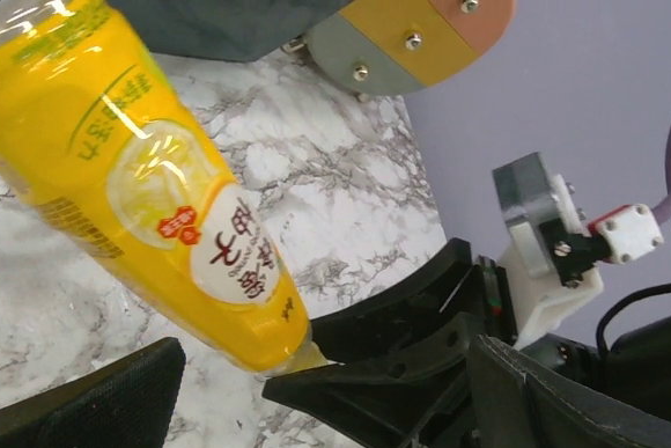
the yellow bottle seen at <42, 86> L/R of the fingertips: Left.
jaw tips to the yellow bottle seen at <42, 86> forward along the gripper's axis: 52 mm.
